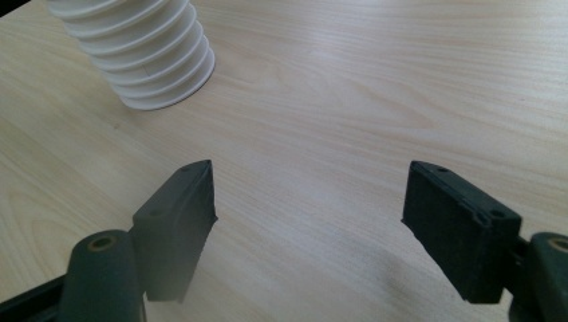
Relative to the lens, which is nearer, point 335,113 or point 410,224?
point 410,224

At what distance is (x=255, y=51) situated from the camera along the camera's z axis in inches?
9.74

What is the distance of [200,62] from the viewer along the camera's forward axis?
0.22m

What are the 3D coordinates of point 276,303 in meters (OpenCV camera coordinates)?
(-0.003, 0.063, 0.128)

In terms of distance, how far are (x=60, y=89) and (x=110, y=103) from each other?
7.6 cm

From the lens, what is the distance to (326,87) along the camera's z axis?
0.20 meters

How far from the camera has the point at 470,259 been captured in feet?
0.23

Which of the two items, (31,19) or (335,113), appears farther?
(31,19)

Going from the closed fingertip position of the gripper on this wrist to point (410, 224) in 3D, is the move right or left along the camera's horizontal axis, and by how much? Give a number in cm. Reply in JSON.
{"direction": "right", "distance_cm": 3.4}

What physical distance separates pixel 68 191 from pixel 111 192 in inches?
1.37

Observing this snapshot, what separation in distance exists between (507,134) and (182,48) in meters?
0.21

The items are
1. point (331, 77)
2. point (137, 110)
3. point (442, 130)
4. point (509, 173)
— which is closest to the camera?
point (509, 173)

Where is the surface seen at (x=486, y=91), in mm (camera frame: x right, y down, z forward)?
(123, -41, 174)

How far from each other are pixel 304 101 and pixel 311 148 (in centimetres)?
4.2

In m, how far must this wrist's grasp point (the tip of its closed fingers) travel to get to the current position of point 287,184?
0.05

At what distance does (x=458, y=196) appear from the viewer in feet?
0.24

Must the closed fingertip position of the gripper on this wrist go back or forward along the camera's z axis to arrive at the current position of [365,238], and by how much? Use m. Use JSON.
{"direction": "forward", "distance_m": 0.025}

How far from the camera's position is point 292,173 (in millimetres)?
167

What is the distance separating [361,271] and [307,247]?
2.7cm

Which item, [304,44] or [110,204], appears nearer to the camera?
[110,204]

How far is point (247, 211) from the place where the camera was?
0.519ft

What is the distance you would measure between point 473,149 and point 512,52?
8.9 cm

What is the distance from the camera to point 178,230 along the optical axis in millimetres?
70

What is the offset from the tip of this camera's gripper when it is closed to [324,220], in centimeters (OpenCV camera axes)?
(1.2, 2.4, 3.4)

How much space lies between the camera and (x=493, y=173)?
0.472 feet

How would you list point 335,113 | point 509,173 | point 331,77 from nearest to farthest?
point 509,173, point 335,113, point 331,77

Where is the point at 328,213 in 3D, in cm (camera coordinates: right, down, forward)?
(2.3, 2.7, 14.8)
